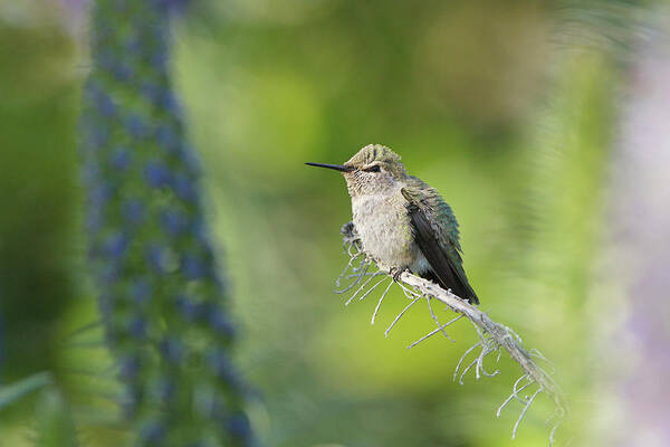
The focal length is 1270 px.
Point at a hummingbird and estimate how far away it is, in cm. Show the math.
Location: (402, 220)
Edges: (351, 158), (471, 303)
Apparent size = √((471 - 351)² + (303 - 158)²) = 188 px
Real size ≈ 6.8 cm
Distance from the camera = focal length · real size / apparent size = 1270 · 6.8 / 188 = 45.9 cm
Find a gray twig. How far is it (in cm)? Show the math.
Location: (477, 320)
Edges: (345, 246), (566, 407)
Apparent size = √((566 - 345)² + (407 - 246)²) = 273 px
Real size ≈ 8.1 cm
Distance from the camera = focal length · real size / apparent size = 1270 · 8.1 / 273 = 37.7 cm
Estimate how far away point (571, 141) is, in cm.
48.9
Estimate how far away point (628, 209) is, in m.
0.48
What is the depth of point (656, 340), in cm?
40.5
